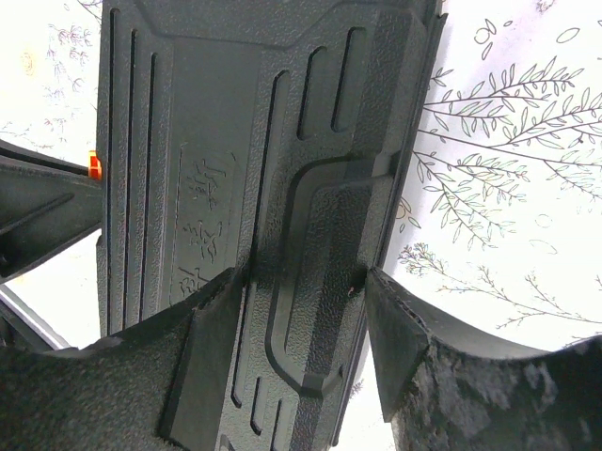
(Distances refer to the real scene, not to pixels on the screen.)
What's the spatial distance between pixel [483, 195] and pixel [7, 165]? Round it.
It comes to 0.22 metres.
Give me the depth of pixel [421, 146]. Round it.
0.17 metres from the camera.
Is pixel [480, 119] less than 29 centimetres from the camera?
Yes.
